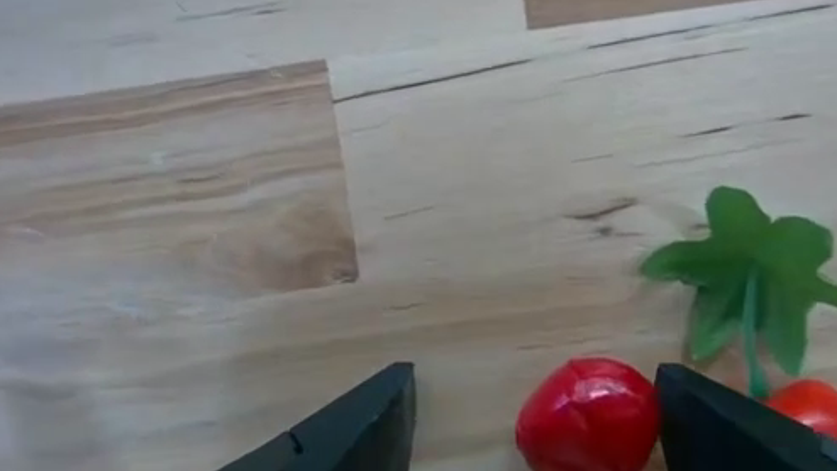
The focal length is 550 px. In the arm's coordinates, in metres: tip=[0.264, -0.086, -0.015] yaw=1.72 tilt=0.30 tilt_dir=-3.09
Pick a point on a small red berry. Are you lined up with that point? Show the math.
Small red berry: at (588, 429)
Where the gripper would land: (546, 391)
Gap right in the picture ≈ 0.006 m
Gap up in the picture ≈ -0.003 m
Picture right, in the arm's axes = (cos(yaw), sin(yaw)) = (cos(1.72), sin(1.72)) = (-0.149, 0.989)
Picture up, in the arm's axes = (-sin(yaw), cos(yaw)) = (-0.989, -0.149)
Move = gap right * picture right + gap up * picture up = 0.006 * (-0.149, 0.989) + (-0.003) * (-0.989, -0.149) = (0.002, 0.006) m
Goal = tip + move = (0.264, -0.086) + (0.002, 0.006) = (0.266, -0.080) m
Distance to move = sqrt(0.002^2 + 0.006^2) = 0.006 m
Lined up (within 0.02 m)? 0.006 < 0.02, so yes
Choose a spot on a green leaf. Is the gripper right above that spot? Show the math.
Green leaf: at (761, 275)
Where the gripper would land: (546, 391)
Gap right in the picture ≈ 0.043 m
Gap up in the picture ≈ 0.023 m
Picture right, in the arm's axes = (cos(yaw), sin(yaw)) = (cos(1.72), sin(1.72)) = (-0.149, 0.989)
Picture up, in the arm's axes = (-sin(yaw), cos(yaw)) = (-0.989, -0.149)
Move = gap right * picture right + gap up * picture up = 0.043 * (-0.149, 0.989) + 0.023 * (-0.989, -0.149) = (-0.029, 0.039) m
Goal = tip + move = (0.264, -0.086) + (-0.029, 0.039) = (0.235, -0.047) m
Distance to move = sqrt((-0.029)^2 + 0.039^2) = 0.049 m
Lined up (within 0.02 m)? 0.049 >= 0.02, so no
